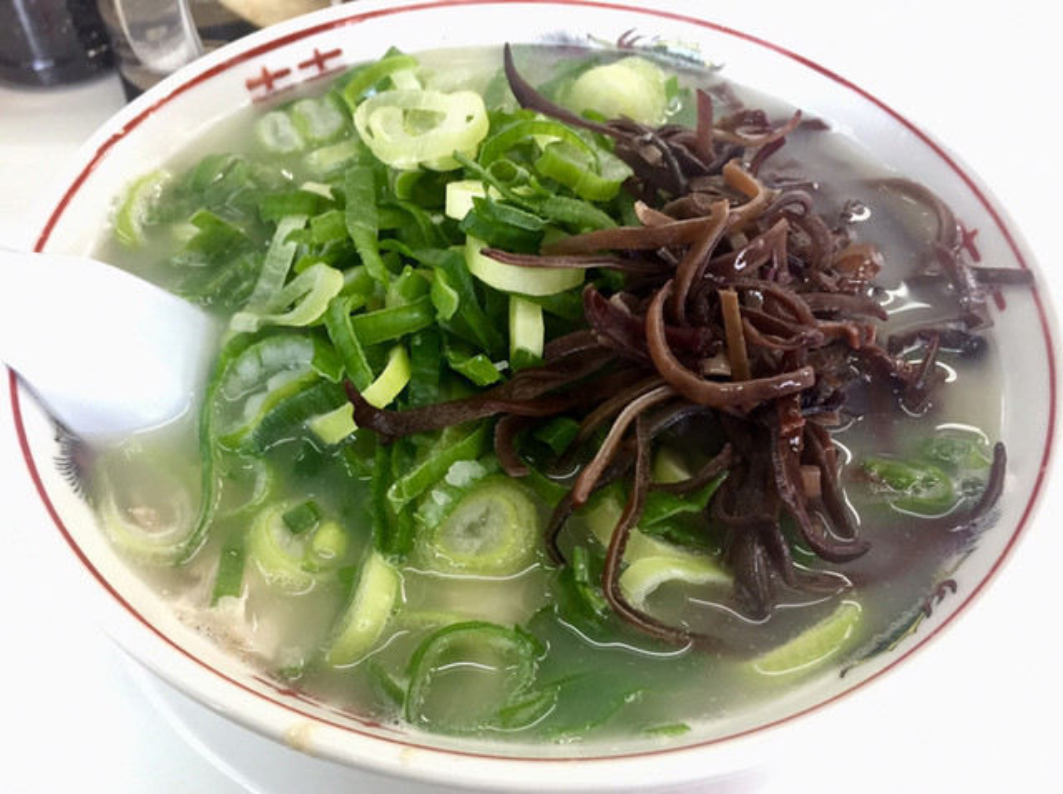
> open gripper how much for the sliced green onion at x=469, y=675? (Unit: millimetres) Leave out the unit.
27
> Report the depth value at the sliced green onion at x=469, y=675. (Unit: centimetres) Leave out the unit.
26.0
